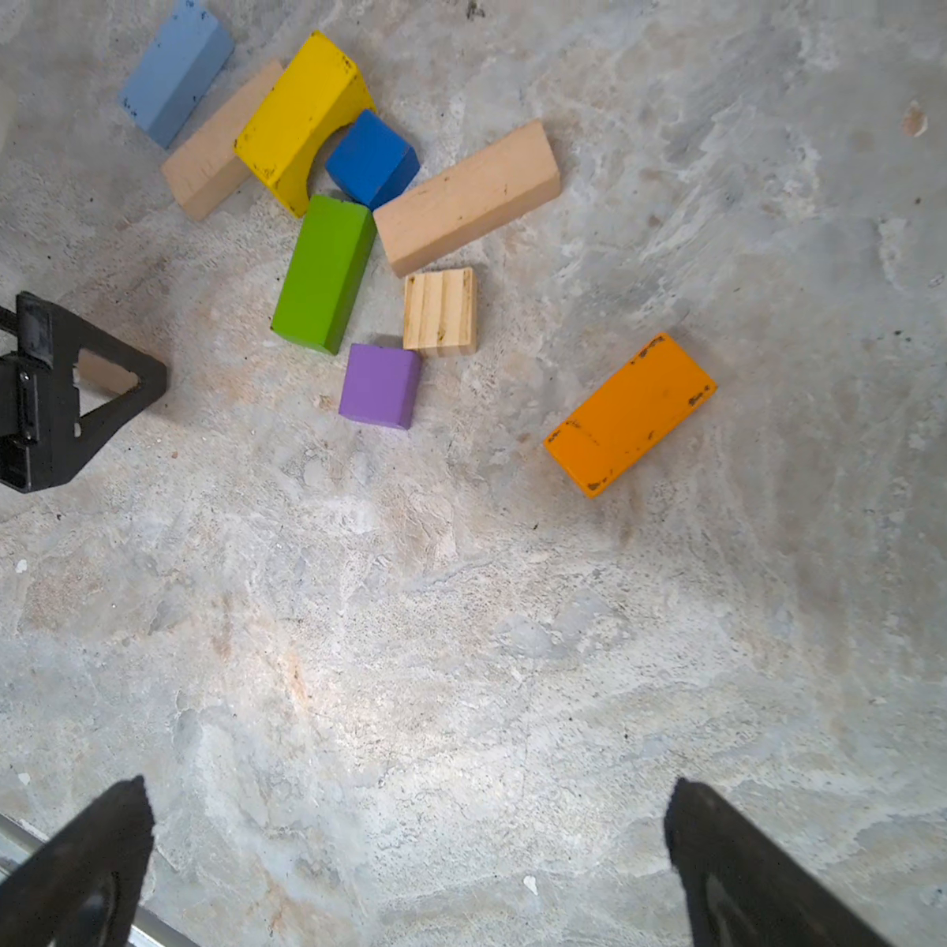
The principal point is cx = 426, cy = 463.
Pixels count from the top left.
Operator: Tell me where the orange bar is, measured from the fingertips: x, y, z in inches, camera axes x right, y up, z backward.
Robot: (3.8, 3.7, -4.0)
